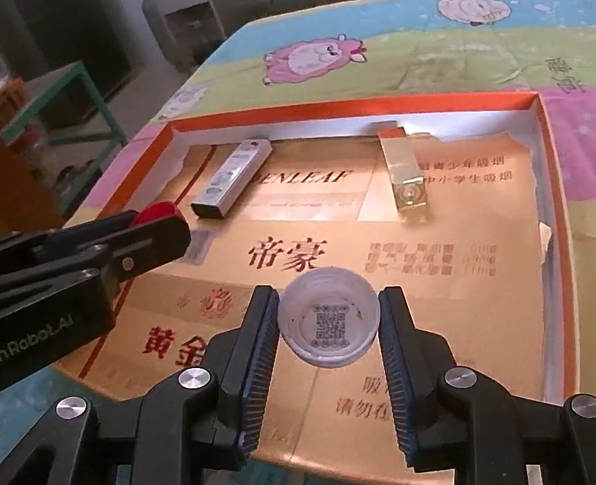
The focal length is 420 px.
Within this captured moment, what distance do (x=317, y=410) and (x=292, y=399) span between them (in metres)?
0.014

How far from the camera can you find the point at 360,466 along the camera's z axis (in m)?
0.159

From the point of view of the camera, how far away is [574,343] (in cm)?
12.9

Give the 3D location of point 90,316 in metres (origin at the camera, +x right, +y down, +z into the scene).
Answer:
(-0.060, 0.023, 0.109)

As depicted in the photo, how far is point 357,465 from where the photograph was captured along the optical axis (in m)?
0.160

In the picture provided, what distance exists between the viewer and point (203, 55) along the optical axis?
1.999 metres

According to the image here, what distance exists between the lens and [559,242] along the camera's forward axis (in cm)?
16.7

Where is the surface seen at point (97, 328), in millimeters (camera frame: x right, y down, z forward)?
(-59, 27, 112)

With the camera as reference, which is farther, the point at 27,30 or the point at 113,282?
the point at 27,30

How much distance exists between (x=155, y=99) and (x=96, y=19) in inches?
34.90

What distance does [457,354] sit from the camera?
0.569 ft

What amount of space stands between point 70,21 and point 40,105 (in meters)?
1.342

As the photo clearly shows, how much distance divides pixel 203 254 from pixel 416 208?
13.6 cm

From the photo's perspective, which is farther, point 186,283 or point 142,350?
point 186,283

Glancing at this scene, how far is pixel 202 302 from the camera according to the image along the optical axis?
243mm

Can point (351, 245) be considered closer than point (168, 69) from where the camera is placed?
Yes

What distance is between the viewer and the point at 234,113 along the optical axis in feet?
1.042
